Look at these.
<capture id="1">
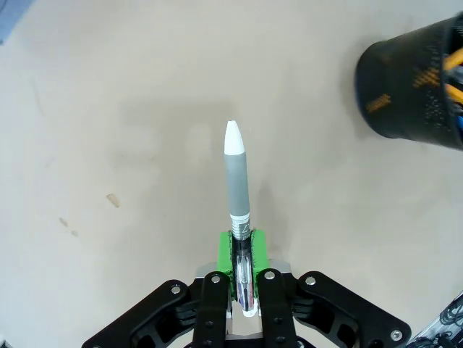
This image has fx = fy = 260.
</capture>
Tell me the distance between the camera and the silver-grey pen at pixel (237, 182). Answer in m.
0.119
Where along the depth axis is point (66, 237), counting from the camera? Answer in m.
0.196
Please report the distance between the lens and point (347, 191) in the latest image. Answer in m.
0.198
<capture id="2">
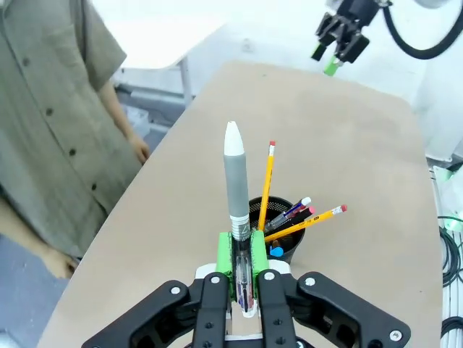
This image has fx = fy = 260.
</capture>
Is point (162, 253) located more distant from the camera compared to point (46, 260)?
no
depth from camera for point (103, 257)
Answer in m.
0.365
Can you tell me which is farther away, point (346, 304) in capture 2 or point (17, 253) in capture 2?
point (17, 253) in capture 2
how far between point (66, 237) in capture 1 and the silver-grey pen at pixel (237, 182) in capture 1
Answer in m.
0.177
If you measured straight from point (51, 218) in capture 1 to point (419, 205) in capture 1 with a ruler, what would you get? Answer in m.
0.340
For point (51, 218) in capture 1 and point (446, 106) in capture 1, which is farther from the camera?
point (51, 218) in capture 1
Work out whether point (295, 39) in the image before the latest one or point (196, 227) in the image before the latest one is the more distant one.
point (196, 227) in the image before the latest one
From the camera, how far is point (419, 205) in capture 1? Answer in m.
0.207
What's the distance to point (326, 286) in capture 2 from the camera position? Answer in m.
0.094
